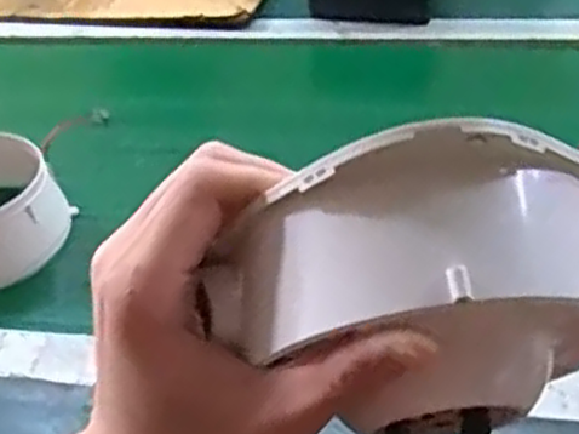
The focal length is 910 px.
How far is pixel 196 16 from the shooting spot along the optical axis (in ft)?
2.915

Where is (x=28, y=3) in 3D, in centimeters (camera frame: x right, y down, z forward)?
(-27.1, -22.2, 95.2)

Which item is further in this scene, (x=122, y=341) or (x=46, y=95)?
(x=46, y=95)

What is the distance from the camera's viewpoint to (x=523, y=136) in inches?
10.35

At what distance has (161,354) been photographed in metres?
0.277

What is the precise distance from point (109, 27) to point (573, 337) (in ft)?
2.278

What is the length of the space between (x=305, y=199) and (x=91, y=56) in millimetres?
666

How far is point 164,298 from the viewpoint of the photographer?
10.81 inches

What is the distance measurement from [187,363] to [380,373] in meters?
0.060

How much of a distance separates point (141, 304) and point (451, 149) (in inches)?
4.04

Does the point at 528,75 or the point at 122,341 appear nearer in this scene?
the point at 122,341

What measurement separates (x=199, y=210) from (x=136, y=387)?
0.059 meters

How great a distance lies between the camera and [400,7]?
2.863 ft

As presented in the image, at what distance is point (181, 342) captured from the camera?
27.6cm

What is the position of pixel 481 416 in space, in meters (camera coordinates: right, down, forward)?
(0.060, 0.062, 0.283)

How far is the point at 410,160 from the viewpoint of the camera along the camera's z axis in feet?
0.863

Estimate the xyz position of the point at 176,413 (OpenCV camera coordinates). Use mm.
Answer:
(-35, 61, 279)

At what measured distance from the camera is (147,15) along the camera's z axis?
35.80 inches

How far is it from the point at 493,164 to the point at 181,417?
0.397 feet

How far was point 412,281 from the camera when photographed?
253 millimetres
